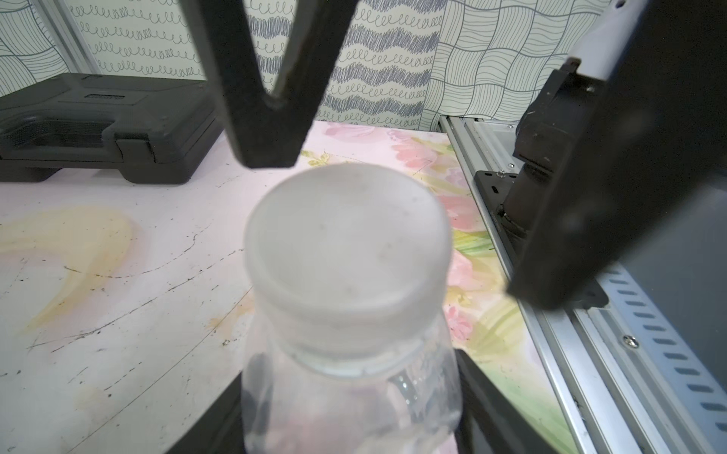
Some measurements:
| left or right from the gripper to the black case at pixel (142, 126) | left |
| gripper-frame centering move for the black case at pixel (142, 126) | left: 24 centimeters, up: 5 centimeters |
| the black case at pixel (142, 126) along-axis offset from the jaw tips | 23 centimeters |
